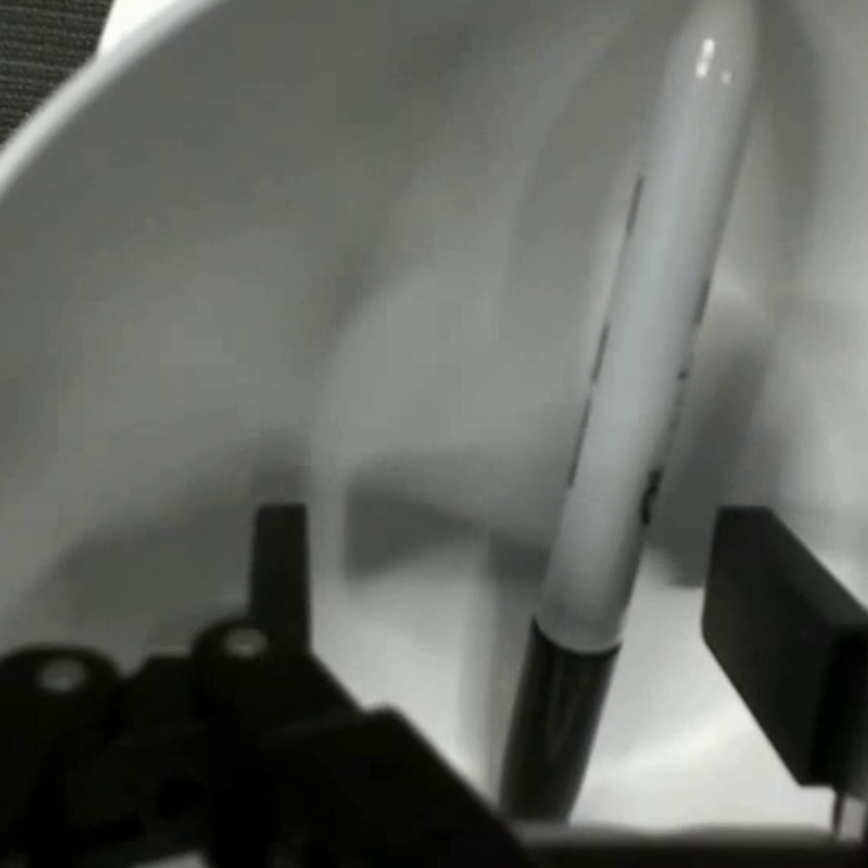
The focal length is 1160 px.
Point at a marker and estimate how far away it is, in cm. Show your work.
Pixel: (709, 63)
Edges: (589, 394), (678, 415)
Apparent size = √((678 − 589)² + (415 − 394)²) = 91 px
Real size ≈ 1.1 cm
Depth = focal length × real size / apparent size = 1160 × 1.1 / 91 = 14.0 cm
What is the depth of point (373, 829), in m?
0.088
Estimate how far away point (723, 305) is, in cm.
16.9
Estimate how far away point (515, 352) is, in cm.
17.2
